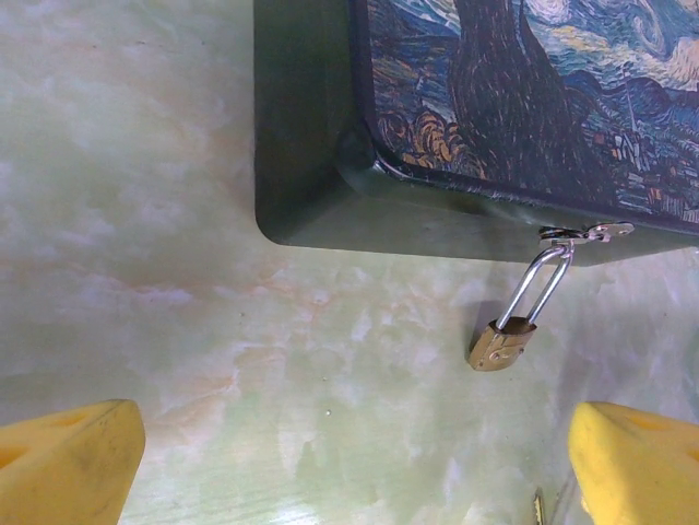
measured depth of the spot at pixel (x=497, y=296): 24.2 cm
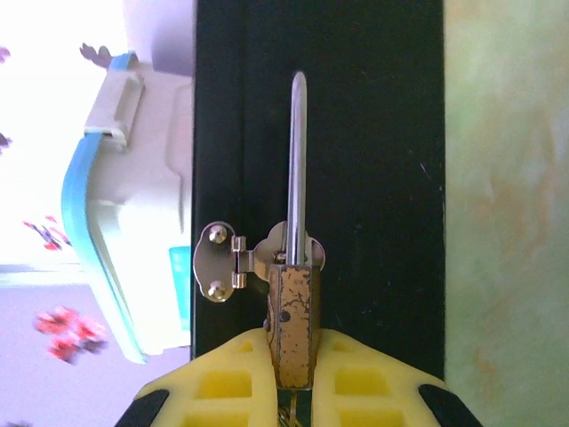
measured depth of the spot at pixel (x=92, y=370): 63.1 cm
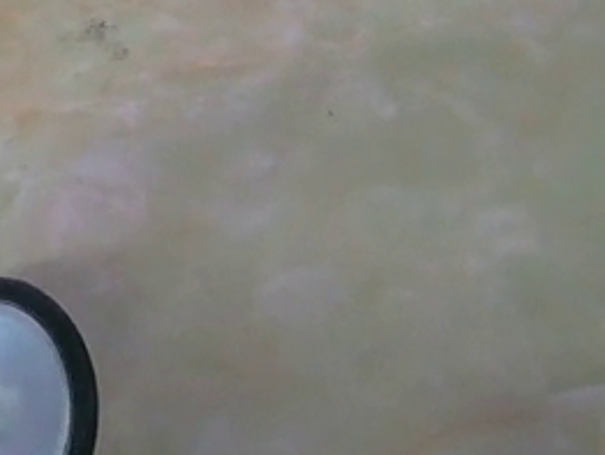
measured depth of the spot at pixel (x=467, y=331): 18.0 cm
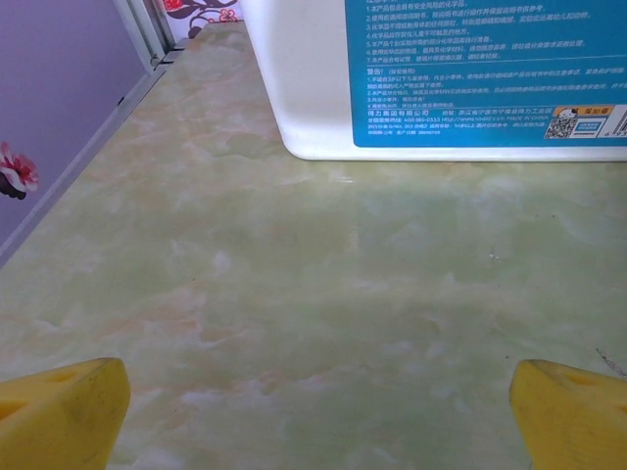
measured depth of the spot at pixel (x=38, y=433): 6.6 cm
